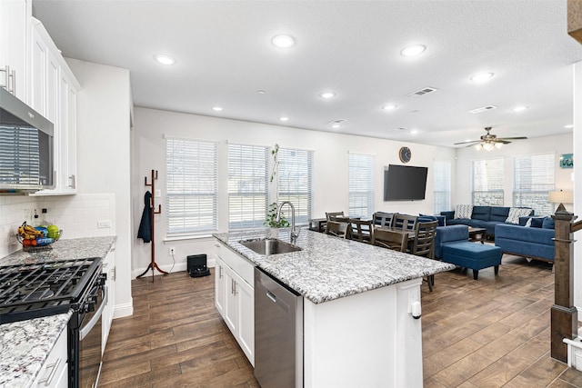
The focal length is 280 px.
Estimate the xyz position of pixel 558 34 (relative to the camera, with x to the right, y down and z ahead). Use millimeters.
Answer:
(2340, -1391, 2477)

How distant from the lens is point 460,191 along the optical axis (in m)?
9.13

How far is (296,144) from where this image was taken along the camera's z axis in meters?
6.14

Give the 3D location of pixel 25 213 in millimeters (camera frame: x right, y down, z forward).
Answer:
(-2310, 166, 2461)

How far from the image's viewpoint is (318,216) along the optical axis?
21.1 ft

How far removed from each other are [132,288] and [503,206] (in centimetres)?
920

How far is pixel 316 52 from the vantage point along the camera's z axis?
278cm

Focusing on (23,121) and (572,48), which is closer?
(23,121)

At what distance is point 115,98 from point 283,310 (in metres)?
2.92

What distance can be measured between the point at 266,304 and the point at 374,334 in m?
0.65

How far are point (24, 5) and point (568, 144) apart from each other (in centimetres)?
974

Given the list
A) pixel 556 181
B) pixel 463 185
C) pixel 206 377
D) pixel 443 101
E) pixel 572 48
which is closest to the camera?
pixel 206 377

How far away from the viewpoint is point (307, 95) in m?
4.05

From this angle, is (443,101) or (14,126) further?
(443,101)

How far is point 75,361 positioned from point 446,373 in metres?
2.45

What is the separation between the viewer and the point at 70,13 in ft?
7.20

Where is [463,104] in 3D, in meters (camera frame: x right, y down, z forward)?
(2.69, -1.40, 4.42)

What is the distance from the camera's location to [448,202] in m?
9.08

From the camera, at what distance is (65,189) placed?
2.48 m

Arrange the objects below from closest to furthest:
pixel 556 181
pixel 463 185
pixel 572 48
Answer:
pixel 572 48 < pixel 556 181 < pixel 463 185

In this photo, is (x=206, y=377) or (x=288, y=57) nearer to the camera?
(x=206, y=377)

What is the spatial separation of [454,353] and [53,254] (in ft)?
11.1

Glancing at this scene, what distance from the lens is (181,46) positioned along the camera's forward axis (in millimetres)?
2686
